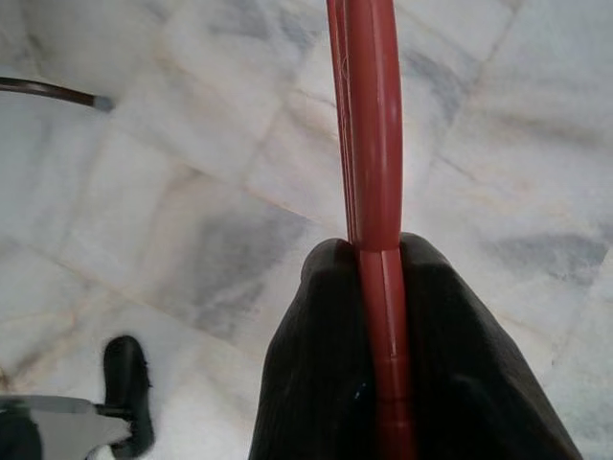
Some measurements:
A string stretched from the spot at x=576, y=264 to the spot at x=270, y=353 would measure 77.8 centimetres.
The range from the camera to the spot at x=109, y=374 is 58.3 centimetres.
The spot at x=21, y=426 and the spot at x=251, y=122 sit about 53.4 centimetres from each other.
The spot at x=21, y=426 is at a depth of 35.5 centimetres.
In camera coordinates, the spot at x=577, y=365 has a depth of 66.1 centimetres.
The distance from the spot at x=577, y=365 to the spot at x=109, y=374 is 76.3 centimetres.
From the camera's viewpoint, the farther of the spot at x=285, y=255 and the spot at x=270, y=353 is the spot at x=285, y=255.
Relative to the camera, the spot at x=251, y=122 sits at a depth of 70.3 centimetres.
